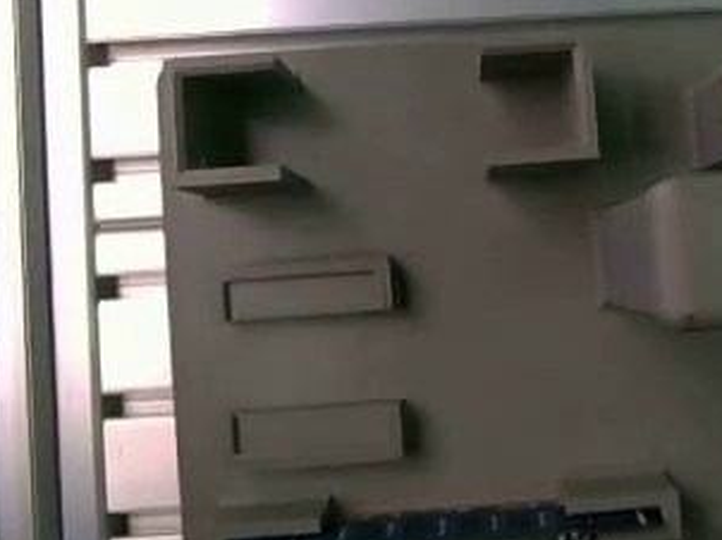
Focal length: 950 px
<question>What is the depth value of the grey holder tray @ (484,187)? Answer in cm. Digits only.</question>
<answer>31.0</answer>
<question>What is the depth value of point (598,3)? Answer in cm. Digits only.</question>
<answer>31.3</answer>
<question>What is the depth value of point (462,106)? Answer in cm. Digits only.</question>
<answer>31.0</answer>
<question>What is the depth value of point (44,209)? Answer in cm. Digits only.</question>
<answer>33.6</answer>
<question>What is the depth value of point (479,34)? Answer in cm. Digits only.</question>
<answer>31.7</answer>
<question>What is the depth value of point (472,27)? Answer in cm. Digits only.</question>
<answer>31.7</answer>
